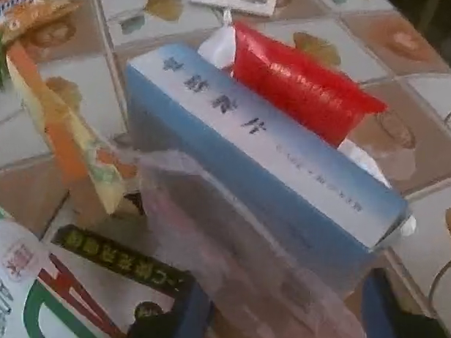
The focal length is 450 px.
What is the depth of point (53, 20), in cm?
33.0
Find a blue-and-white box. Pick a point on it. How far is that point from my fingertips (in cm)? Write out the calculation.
Where the fingertips would meet: pixel (286, 288), depth: about 13.1 cm
Blue-and-white box: pixel (327, 212), depth: about 15.1 cm
Ahead = object depth - fingertip depth = 15.1 - 13.1 = 2.0 cm
Right of the fingertips: about 1.4 cm
Down from the fingertips: about -2.1 cm
Distance = sqrt(ahead^2 + right^2 + down^2) = sqrt(2.0^2 + 1.4^2 + (-2.1)^2) = 3.2 cm
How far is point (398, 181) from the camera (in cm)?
26.4
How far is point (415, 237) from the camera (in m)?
0.239
